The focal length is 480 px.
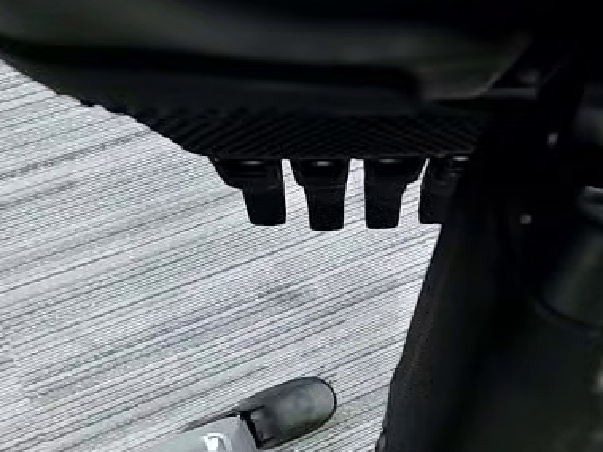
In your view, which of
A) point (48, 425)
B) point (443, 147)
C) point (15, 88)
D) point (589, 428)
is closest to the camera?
point (589, 428)

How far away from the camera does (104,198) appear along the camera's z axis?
25.41 inches

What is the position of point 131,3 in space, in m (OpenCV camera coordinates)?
(-0.017, -0.022, 0.056)

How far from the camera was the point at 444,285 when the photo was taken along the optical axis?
5.9 cm

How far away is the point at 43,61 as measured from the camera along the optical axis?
6.3 centimetres

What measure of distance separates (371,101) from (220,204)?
59.2 centimetres

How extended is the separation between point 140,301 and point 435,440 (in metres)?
0.598

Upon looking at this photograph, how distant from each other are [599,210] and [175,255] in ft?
2.023

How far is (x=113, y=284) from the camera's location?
0.619 meters

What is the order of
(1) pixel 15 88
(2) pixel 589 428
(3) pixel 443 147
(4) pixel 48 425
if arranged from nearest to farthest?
(2) pixel 589 428 → (3) pixel 443 147 → (4) pixel 48 425 → (1) pixel 15 88

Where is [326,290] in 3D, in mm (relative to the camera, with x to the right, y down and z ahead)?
(33, 84, 618)

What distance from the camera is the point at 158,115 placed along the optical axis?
8.1cm

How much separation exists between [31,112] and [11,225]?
14.6 centimetres

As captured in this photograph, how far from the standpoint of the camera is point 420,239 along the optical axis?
629 millimetres

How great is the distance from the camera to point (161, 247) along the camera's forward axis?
2.072ft

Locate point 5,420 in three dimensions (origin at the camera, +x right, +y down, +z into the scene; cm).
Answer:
(-34.2, 22.8, 57.5)

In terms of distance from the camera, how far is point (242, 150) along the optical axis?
0.095 m

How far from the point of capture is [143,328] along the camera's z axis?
0.607 m

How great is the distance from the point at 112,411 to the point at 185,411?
0.276ft

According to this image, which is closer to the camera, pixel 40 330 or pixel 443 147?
pixel 443 147

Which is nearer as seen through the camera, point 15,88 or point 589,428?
point 589,428

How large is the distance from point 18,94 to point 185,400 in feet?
1.432

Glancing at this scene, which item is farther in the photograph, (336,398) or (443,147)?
(336,398)
